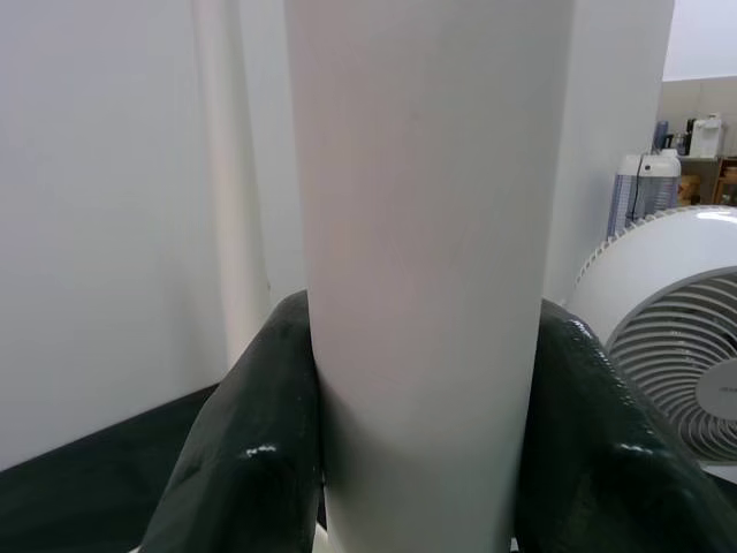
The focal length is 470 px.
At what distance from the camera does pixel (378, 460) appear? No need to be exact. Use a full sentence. Pixel (378, 460) is at a depth of 63 mm.
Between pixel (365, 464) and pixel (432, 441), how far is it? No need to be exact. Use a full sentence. Pixel (432, 441) and pixel (365, 464) are 11 mm apart.
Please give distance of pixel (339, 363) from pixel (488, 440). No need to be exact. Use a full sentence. In the real scene, pixel (339, 363) and pixel (488, 440) are separated by 22 mm, point to point.
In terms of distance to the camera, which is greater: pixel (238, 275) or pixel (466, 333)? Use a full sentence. As for pixel (238, 275) and pixel (466, 333), the farther away is pixel (238, 275).
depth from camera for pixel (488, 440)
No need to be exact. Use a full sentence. Relative to the camera, pixel (488, 440) sits at a depth of 61 mm.
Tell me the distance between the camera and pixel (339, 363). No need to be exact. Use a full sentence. From the viewpoint of this photo, pixel (339, 363) is 62 mm away.
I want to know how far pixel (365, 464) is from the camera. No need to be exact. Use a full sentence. The image puts pixel (365, 464) at a depth of 65 mm.
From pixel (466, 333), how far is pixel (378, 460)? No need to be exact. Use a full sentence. The estimated distance from pixel (378, 460) to pixel (466, 333) is 22 mm.
